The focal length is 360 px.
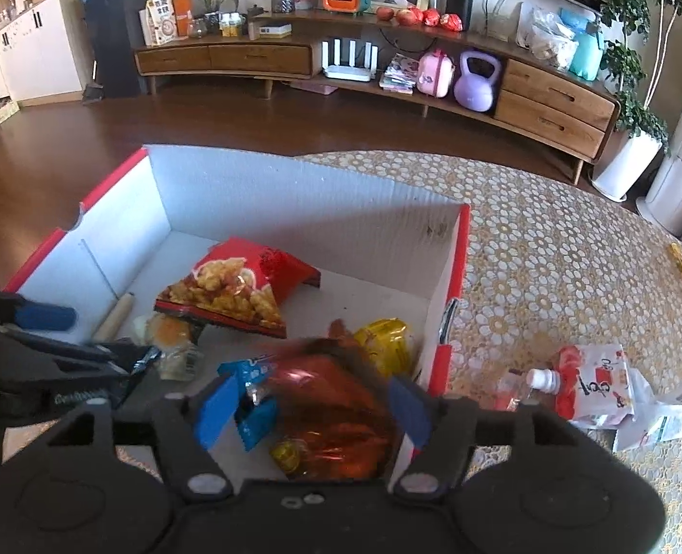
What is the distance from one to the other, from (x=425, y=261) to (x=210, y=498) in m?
0.25

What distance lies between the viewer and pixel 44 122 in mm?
1854

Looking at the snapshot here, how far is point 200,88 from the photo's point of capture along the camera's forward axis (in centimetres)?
183.7

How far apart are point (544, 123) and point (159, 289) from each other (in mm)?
1550

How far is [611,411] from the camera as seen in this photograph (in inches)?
8.34

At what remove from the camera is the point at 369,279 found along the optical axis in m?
0.32

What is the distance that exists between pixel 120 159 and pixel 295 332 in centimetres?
160.1

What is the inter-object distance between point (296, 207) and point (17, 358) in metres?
0.23

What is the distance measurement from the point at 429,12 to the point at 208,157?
151.3cm

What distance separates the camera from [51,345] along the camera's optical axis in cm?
11.7

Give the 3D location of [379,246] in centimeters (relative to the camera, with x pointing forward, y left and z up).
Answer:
(28.5, -3.1, 2.4)

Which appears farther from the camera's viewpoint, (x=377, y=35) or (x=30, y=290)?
(x=377, y=35)

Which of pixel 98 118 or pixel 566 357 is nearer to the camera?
pixel 566 357

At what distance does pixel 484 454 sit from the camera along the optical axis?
210 mm

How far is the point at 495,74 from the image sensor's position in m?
1.22

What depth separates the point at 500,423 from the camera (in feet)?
0.26

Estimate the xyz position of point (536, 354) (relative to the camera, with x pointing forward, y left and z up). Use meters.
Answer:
(0.280, -0.174, -0.066)

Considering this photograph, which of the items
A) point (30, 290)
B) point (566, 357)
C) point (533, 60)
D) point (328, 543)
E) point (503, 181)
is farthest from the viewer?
point (533, 60)

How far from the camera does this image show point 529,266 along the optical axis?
348 millimetres

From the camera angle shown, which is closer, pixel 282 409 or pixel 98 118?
pixel 282 409

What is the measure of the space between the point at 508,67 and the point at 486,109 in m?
0.23

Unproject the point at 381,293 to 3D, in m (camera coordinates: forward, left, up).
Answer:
(0.309, -0.035, -0.014)

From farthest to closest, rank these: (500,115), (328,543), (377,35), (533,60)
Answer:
(377,35) > (500,115) > (533,60) > (328,543)
